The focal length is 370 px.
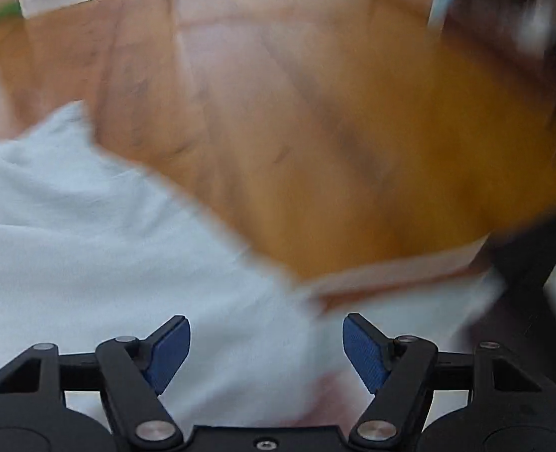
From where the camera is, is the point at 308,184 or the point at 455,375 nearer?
the point at 455,375

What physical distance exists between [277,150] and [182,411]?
24.5cm

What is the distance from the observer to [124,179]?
31.0 centimetres

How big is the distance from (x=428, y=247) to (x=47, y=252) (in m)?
0.303

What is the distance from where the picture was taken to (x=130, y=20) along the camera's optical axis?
0.616 m

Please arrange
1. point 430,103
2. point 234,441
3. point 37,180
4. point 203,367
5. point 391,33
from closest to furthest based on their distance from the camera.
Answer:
1. point 234,441
2. point 203,367
3. point 37,180
4. point 430,103
5. point 391,33

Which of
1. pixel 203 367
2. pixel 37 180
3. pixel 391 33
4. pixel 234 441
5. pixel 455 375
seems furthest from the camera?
pixel 391 33

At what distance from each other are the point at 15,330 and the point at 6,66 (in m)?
0.567

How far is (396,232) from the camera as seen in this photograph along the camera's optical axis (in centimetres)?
29.6

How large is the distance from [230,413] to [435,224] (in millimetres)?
224

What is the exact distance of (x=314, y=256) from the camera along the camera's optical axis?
0.903 feet

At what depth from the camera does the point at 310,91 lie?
0.433 meters

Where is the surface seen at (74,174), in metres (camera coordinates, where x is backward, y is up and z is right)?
(-0.316, 0.050, -0.191)

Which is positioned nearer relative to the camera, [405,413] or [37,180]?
[405,413]

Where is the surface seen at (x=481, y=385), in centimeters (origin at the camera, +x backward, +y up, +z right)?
(-6.7, -3.4, 4.4)

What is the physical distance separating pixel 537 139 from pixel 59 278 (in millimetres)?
578

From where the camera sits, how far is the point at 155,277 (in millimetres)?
246

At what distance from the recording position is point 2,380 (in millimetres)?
61

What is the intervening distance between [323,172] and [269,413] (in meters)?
0.213

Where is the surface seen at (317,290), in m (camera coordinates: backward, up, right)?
(-0.256, -0.044, 0.027)

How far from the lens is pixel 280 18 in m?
0.614

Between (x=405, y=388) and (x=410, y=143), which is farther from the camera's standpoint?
(x=410, y=143)

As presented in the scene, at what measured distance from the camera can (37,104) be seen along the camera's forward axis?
1.347 ft
